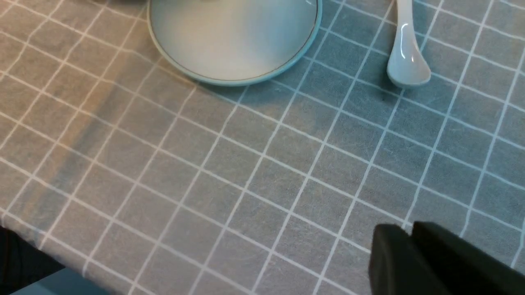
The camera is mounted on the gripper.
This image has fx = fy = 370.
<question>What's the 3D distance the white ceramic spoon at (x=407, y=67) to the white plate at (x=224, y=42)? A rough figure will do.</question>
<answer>It's about 7 in.</answer>
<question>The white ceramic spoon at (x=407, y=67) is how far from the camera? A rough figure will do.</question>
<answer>14 in from the camera.</answer>
